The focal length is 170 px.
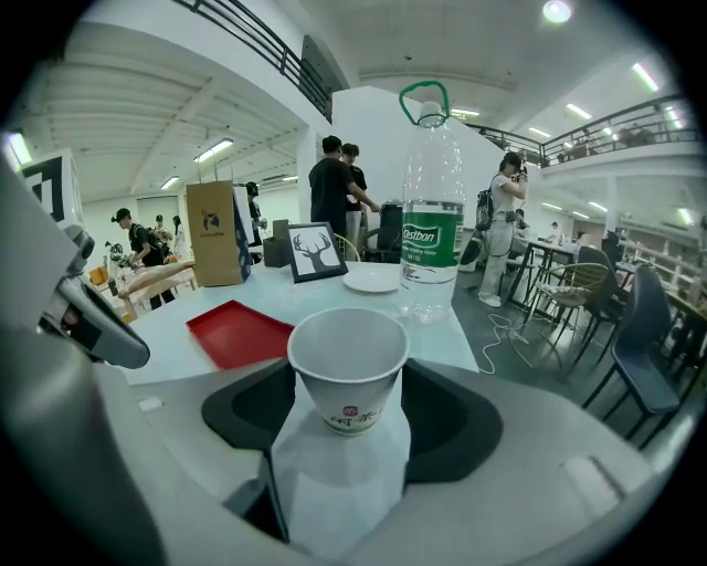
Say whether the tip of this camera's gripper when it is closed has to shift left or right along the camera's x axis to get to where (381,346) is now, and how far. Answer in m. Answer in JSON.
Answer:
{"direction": "right", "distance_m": 0.027}

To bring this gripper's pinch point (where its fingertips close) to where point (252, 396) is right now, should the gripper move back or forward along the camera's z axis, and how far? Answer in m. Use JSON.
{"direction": "back", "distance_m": 0.056}

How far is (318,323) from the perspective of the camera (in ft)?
0.359

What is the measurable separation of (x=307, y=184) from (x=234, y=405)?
2.834 meters

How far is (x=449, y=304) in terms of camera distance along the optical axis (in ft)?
0.786

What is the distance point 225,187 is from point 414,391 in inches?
19.49

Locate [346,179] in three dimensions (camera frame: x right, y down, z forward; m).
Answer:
(-0.049, -0.940, 1.453)

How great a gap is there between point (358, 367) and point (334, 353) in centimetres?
2.1

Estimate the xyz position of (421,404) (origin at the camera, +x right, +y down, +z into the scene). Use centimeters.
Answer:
(3.3, 5.9, 6.5)

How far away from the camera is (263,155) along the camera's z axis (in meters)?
3.095

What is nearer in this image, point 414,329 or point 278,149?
point 414,329

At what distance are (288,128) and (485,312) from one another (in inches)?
159.81

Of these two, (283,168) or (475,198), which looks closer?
(475,198)

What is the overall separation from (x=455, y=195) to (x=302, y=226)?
1.434 feet

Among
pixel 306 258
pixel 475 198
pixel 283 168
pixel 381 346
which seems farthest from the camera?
pixel 283 168

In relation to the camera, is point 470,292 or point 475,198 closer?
point 470,292

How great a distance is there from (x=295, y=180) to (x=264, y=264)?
476.5 cm

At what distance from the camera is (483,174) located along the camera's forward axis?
6.938 ft

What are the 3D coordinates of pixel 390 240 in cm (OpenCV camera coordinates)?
(53.8, -53.0, 224.6)

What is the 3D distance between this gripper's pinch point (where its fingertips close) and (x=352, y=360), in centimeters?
1.3

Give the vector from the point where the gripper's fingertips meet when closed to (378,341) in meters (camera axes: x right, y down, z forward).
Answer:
(0.025, -0.012, 0.000)

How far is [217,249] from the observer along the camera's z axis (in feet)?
1.176

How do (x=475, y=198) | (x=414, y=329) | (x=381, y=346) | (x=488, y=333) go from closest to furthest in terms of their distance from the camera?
(x=381, y=346), (x=414, y=329), (x=488, y=333), (x=475, y=198)

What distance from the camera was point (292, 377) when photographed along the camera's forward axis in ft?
0.260

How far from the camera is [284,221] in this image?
552 mm

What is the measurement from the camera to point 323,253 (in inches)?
18.59

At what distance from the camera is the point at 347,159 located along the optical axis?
1.834m
